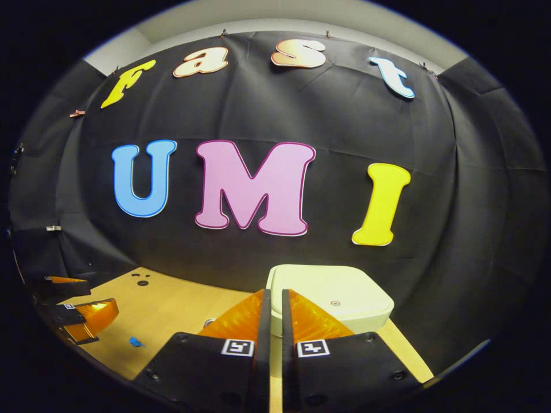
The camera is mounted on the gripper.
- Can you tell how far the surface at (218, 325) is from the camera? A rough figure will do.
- 8 centimetres or so.
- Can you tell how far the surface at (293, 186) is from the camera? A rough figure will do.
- 51 centimetres or so.
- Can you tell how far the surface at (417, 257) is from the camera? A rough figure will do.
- 53 centimetres or so.
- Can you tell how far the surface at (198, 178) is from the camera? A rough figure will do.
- 52 centimetres or so.
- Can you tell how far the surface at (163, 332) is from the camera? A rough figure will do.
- 33 centimetres or so.
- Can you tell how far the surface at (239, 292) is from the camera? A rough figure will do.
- 69 centimetres or so.
